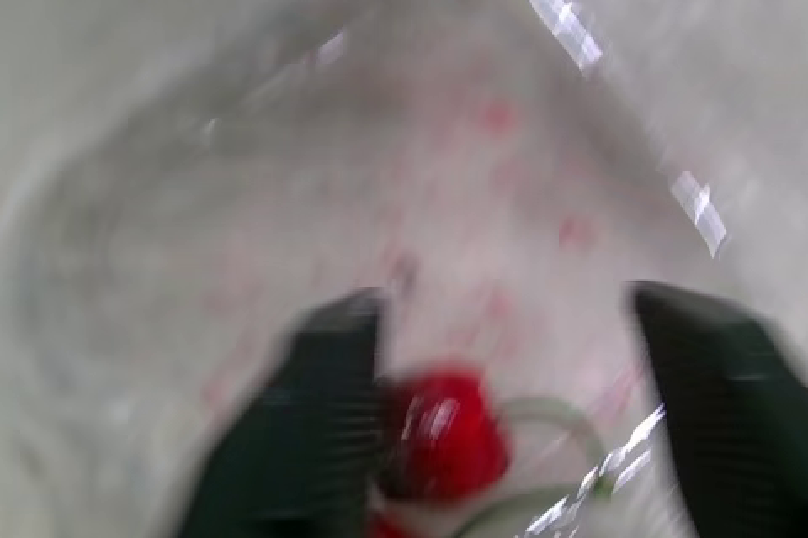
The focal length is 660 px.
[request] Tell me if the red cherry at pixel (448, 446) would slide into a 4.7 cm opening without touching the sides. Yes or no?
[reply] Yes
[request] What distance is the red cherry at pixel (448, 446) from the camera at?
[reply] 12.7 cm
